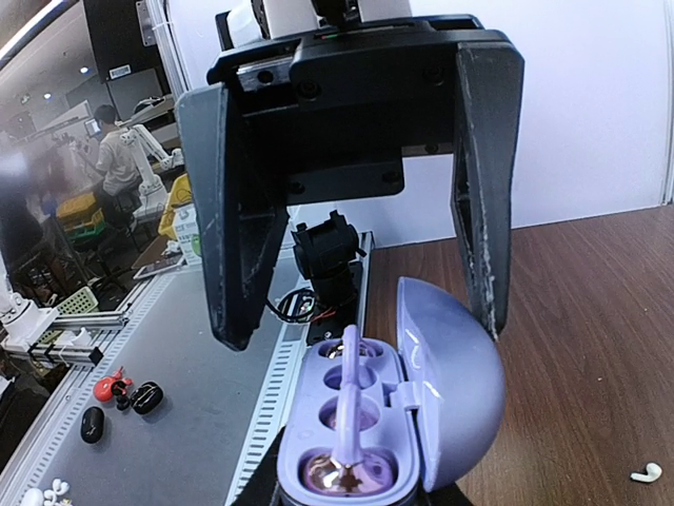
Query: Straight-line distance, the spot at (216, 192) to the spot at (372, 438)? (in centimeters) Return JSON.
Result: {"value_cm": 7.1}
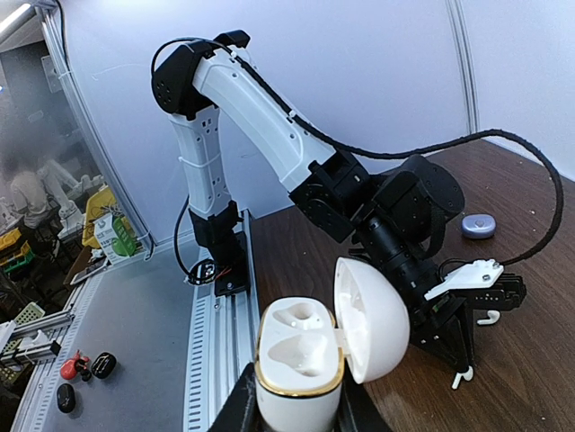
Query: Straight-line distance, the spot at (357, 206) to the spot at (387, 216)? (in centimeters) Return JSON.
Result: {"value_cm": 3.7}
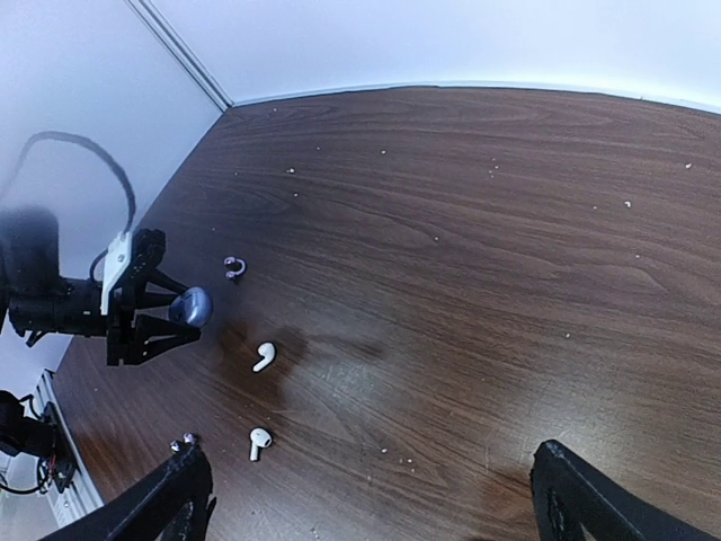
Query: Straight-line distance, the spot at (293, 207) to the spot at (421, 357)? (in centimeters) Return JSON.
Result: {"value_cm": 26.0}
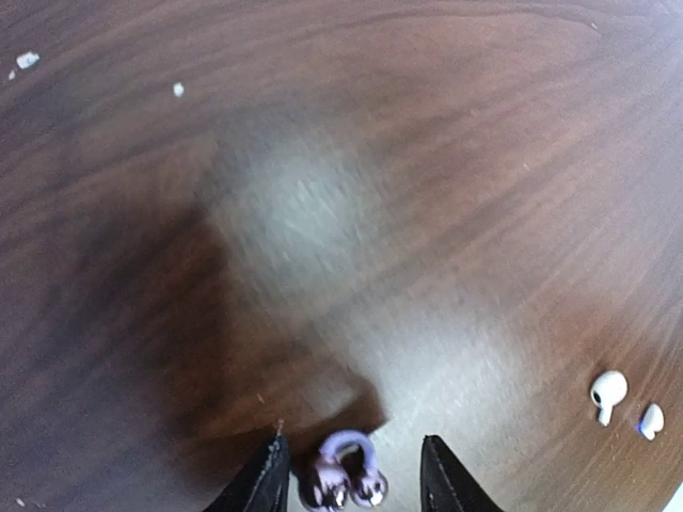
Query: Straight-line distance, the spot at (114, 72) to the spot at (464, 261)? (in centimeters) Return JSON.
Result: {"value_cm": 12.1}
